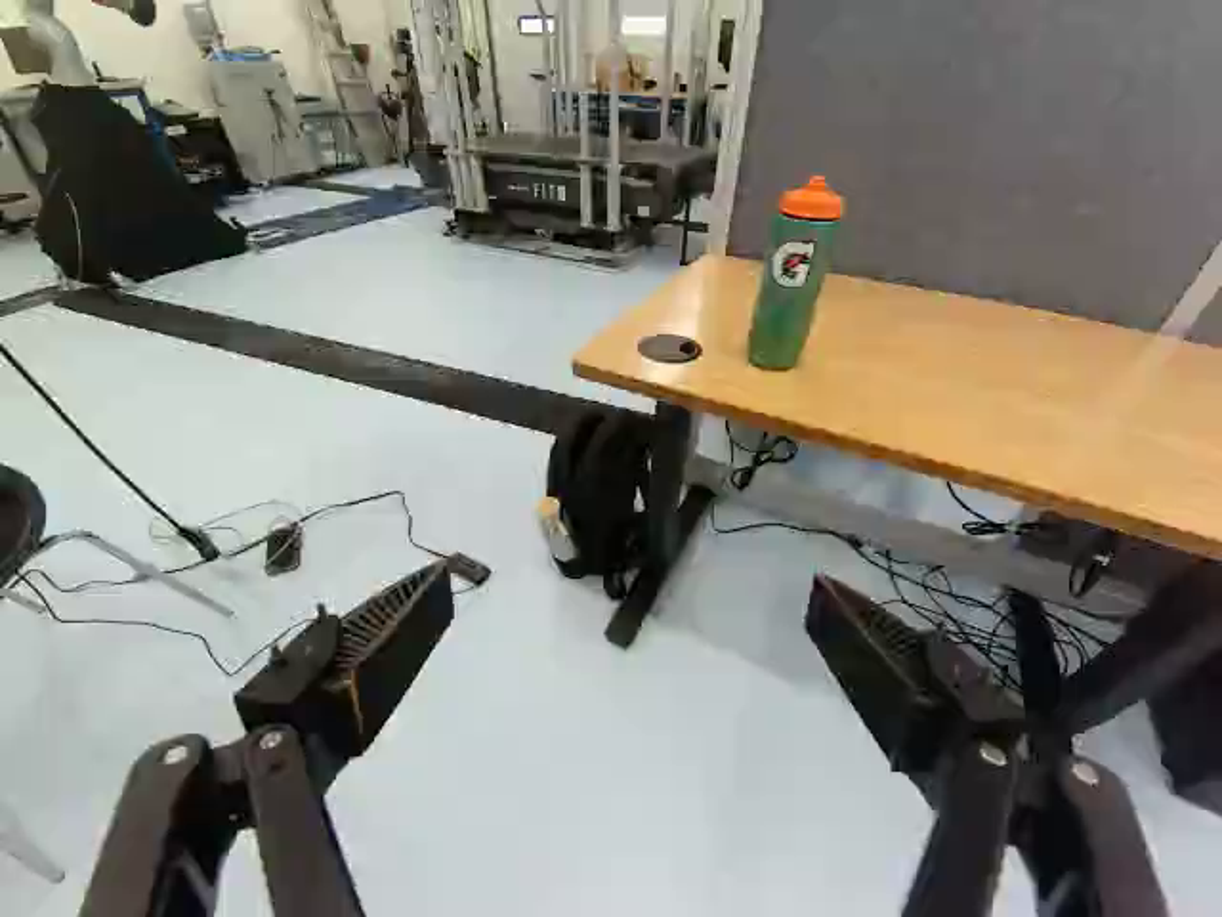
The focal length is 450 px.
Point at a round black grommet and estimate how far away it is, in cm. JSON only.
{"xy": [669, 348], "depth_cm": 67.2}
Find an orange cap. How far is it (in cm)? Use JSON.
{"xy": [812, 201], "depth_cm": 50.1}
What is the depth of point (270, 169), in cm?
440.5
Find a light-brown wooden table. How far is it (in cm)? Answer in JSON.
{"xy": [955, 365], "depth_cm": 65.4}
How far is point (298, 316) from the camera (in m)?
2.42
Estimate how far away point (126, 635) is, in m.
1.07
